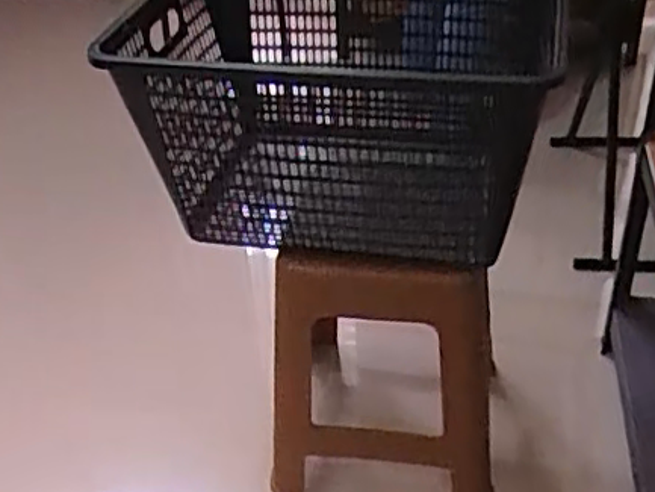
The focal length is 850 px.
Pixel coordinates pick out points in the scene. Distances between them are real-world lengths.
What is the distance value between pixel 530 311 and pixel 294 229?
96.8 centimetres

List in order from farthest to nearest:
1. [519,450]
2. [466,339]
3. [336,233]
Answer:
[519,450]
[466,339]
[336,233]

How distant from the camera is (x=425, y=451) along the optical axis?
1.37 meters

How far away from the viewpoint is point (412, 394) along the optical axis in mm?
1583

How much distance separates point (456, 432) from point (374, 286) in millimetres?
332

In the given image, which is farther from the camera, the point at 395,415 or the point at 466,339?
the point at 395,415

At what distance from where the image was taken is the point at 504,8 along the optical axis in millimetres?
1275

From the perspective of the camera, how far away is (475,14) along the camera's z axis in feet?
4.14

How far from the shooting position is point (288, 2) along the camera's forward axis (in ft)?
4.34

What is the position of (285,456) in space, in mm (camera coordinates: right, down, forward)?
(-68, 338, 1377)

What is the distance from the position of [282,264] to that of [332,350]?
637 mm

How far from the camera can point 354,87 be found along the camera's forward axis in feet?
3.27

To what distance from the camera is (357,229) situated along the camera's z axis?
1113 mm

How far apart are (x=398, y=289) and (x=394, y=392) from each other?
496 mm

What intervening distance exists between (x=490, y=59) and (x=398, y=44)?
15.4 centimetres

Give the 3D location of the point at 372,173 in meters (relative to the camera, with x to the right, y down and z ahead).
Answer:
(0.056, -0.090, 1.045)

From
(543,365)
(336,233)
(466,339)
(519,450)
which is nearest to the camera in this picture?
(336,233)

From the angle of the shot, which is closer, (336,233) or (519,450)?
(336,233)

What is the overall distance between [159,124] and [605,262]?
3.654 feet

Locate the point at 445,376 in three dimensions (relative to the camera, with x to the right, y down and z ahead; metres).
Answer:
(0.182, 0.200, 1.306)

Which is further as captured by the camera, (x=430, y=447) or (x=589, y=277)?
(x=589, y=277)

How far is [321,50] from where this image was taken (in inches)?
54.81

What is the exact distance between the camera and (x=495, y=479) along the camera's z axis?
4.863 ft
